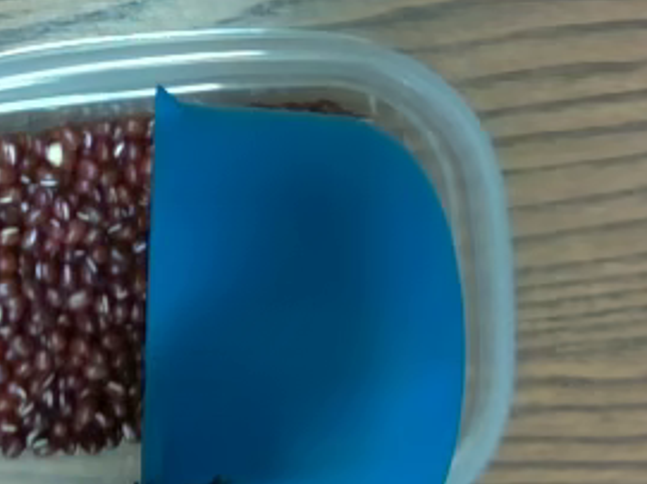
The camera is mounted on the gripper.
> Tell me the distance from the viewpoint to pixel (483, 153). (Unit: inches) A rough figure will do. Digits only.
7
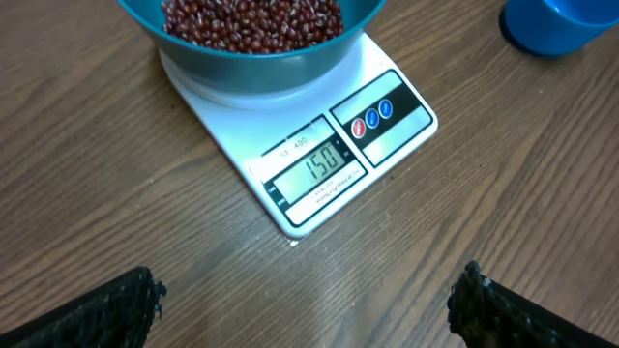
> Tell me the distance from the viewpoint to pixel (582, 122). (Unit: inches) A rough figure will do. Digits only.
11
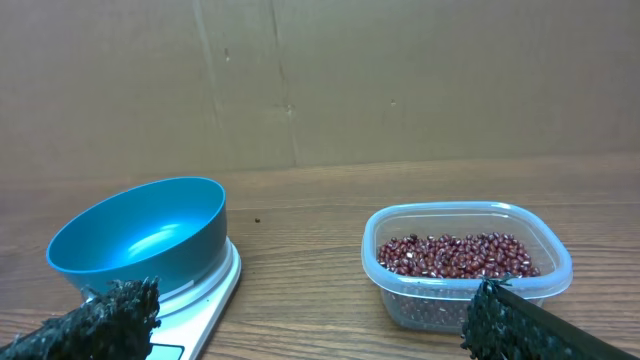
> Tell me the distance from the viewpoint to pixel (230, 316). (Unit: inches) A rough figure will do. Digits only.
13
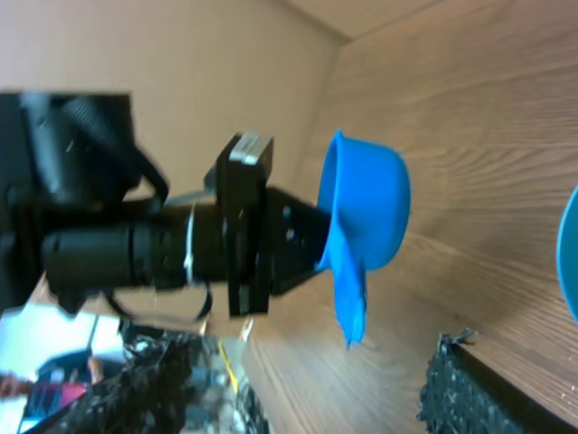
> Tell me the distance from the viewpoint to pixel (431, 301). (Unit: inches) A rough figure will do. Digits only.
18
